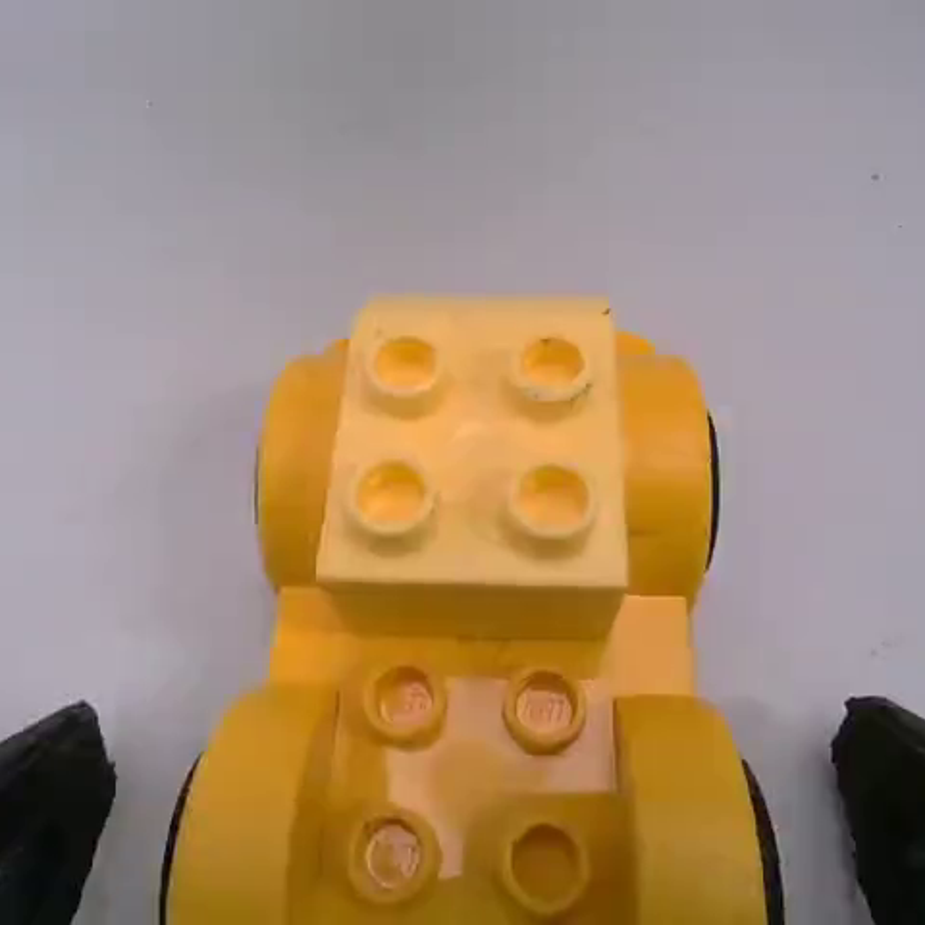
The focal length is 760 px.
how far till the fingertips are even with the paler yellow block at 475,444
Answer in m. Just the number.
0.005
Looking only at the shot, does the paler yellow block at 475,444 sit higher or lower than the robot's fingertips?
higher
